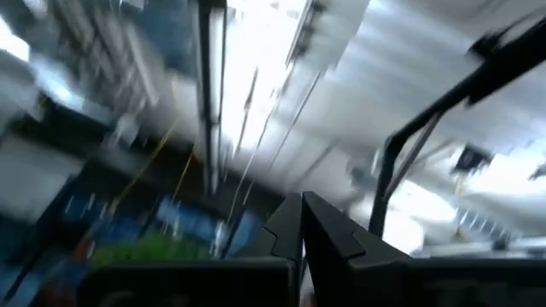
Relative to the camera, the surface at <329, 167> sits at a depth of 3.11 m.
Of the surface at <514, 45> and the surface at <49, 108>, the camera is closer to the surface at <514, 45>.
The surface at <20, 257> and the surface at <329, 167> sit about 3.83 m from each other.
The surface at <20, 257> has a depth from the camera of 3.29 m.
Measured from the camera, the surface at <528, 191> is 2.38 m away.
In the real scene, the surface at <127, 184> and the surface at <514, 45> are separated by 4.22 m, point to point.
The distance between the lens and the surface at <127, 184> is 3.86 m.
